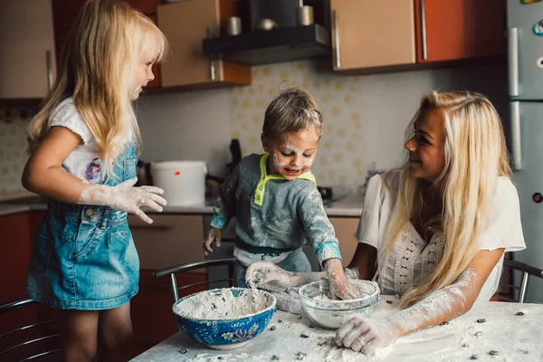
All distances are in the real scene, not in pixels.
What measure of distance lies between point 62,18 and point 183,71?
3.07 ft

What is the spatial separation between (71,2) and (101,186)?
251 centimetres

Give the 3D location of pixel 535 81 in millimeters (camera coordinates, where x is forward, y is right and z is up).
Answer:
(2131, 1033, 388)

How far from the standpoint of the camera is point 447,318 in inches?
42.9

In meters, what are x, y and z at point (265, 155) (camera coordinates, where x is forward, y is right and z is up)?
(1.61, -0.02, 0.08)

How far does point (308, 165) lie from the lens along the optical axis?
146 cm

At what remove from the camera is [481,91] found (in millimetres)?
2717

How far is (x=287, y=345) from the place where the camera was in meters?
1.00

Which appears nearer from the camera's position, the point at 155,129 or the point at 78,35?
the point at 78,35

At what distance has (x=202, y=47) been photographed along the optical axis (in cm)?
291

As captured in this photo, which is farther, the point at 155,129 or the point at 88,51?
the point at 155,129

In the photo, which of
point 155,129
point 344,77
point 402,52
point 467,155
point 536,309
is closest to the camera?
point 536,309

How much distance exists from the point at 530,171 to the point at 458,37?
68 centimetres

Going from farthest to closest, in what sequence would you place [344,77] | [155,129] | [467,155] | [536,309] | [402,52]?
1. [155,129]
2. [344,77]
3. [402,52]
4. [467,155]
5. [536,309]

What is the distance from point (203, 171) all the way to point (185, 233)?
389 millimetres

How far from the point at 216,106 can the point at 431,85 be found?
128 centimetres

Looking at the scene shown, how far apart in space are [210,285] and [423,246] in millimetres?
1563

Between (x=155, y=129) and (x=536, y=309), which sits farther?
(x=155, y=129)

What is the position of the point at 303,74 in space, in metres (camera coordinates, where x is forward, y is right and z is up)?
(3.09, 0.18, 0.60)

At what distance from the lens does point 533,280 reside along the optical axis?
2.20 meters

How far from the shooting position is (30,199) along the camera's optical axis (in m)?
3.51

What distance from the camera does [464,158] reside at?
53.3 inches

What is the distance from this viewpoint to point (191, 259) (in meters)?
2.82
